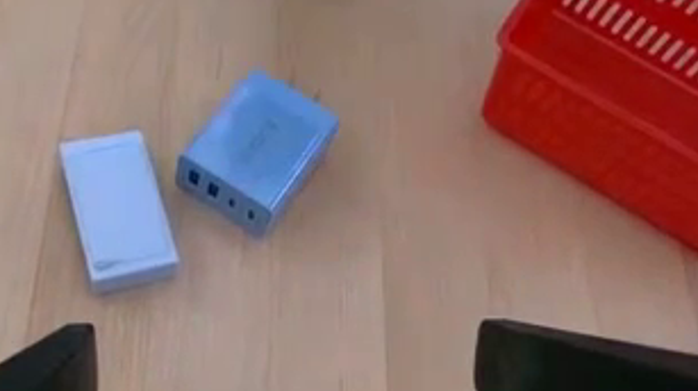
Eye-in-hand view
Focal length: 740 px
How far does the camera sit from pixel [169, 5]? 354 millimetres.
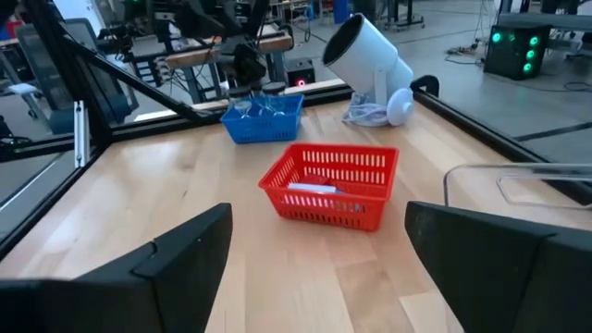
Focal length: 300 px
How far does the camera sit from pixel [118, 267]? 62 millimetres.
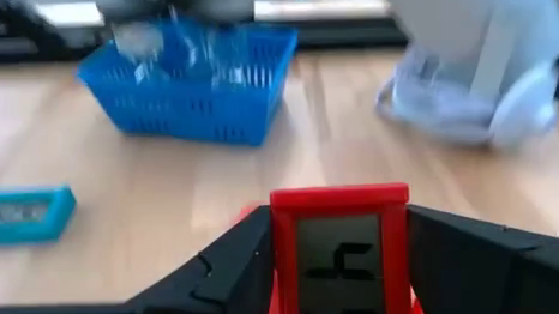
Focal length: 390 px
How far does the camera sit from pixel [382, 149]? 310 millimetres.
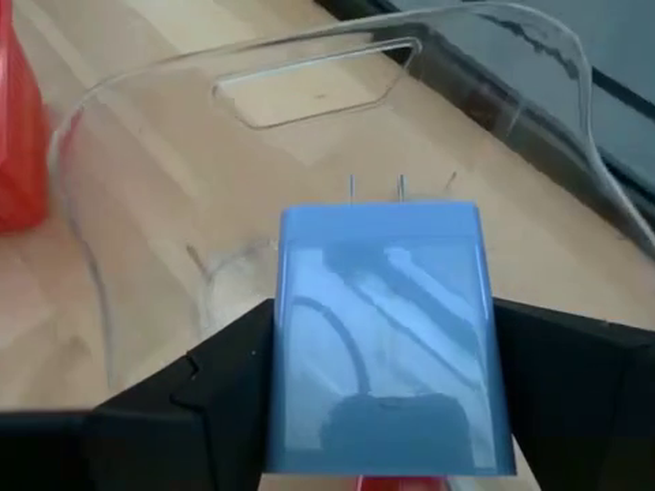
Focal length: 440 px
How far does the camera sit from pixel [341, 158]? 254 millimetres.
